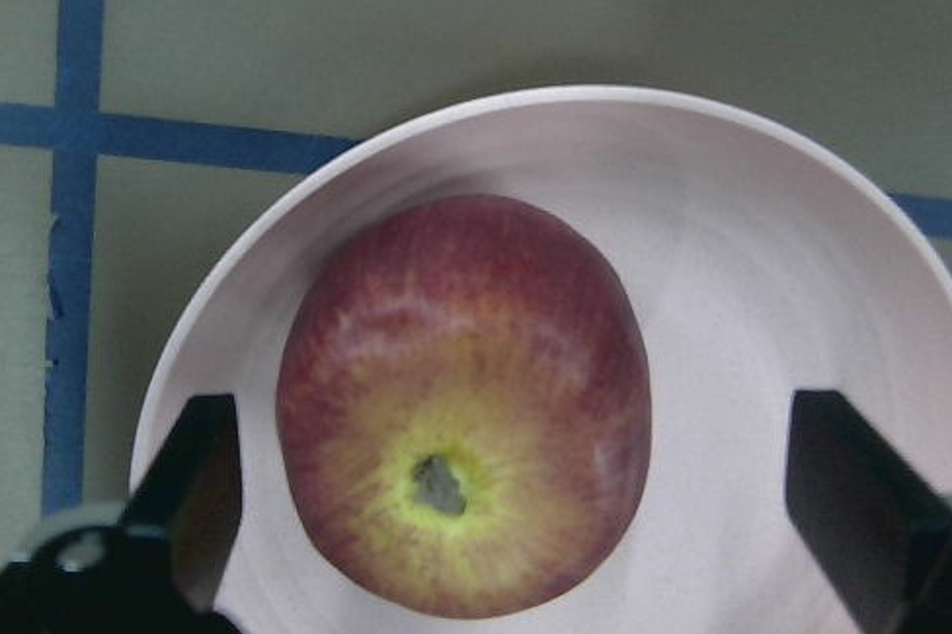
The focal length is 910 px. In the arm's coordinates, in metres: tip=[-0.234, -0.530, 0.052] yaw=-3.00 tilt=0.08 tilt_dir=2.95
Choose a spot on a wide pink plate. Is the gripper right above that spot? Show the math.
Wide pink plate: at (773, 274)
Where the gripper would land: (511, 418)
Error right in the image ~ 0.069 m
Error up in the image ~ 0.006 m
Image right, in the arm's axes = (cos(yaw), sin(yaw)) = (cos(-3.00), sin(-3.00)) = (-0.990, -0.141)
Image up, in the arm's axes = (-sin(yaw), cos(yaw)) = (0.141, -0.990)
Move = error right * image right + error up * image up = 0.069 * (-0.990, -0.141) + 0.006 * (0.141, -0.990) = (-0.067, -0.016) m
New position = tip + move = (-0.234, -0.530) + (-0.067, -0.016) = (-0.301, -0.546) m
Distance to move = sqrt((-0.067)**2 + (-0.016)**2) = 0.069 m
Lined up (within 0.02 m)? 0.069 >= 0.02, so no
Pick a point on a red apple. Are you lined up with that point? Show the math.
Red apple: at (465, 381)
Where the gripper would land: (511, 418)
Error right in the image ~ -0.009 m
Error up in the image ~ 0.009 m
Image right, in the arm's axes = (cos(yaw), sin(yaw)) = (cos(-3.00), sin(-3.00)) = (-0.990, -0.141)
Image up, in the arm's axes = (-sin(yaw), cos(yaw)) = (0.141, -0.990)
Move = error right * image right + error up * image up = -0.009 * (-0.990, -0.141) + 0.009 * (0.141, -0.990) = (0.010, -0.008) m
New position = tip + move = (-0.234, -0.530) + (0.010, -0.008) = (-0.224, -0.538) m
Distance to move = sqrt(0.010**2 + (-0.008)**2) = 0.013 m
Lined up (within 0.02 m)? 0.013 < 0.02, so yes
